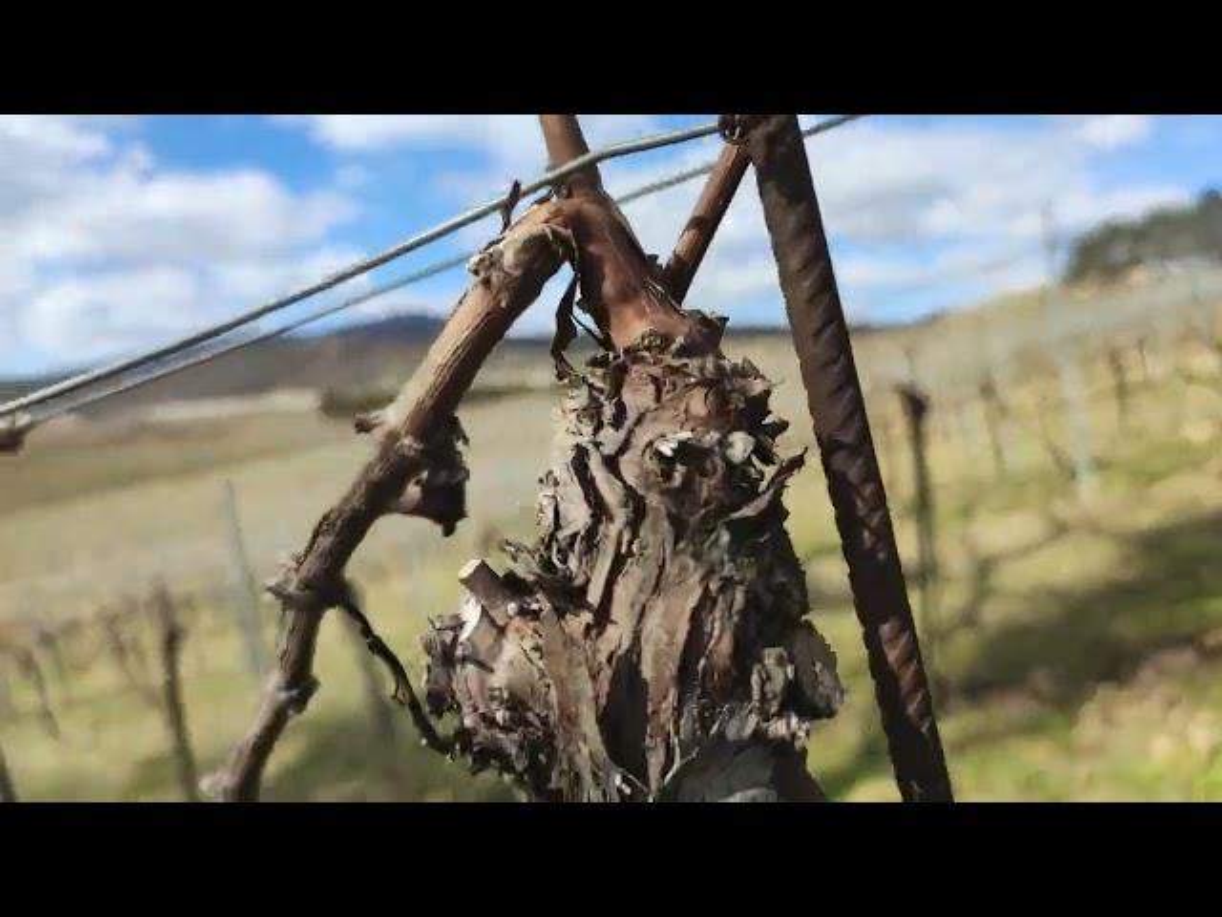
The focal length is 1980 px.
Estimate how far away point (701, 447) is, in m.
0.464
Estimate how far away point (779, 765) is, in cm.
48.2
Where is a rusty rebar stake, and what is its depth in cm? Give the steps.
Position in the image: (848, 453)
Edges: (768, 115), (928, 797)
Apparent size = √((928 - 768)² + (797 - 115)²) = 701 px
Actual size ≈ 18.0 cm
Distance from the camera = focal length · actual size / apparent size = 1980 · 18.0 / 701 = 50.8 cm
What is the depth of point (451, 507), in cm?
50.9
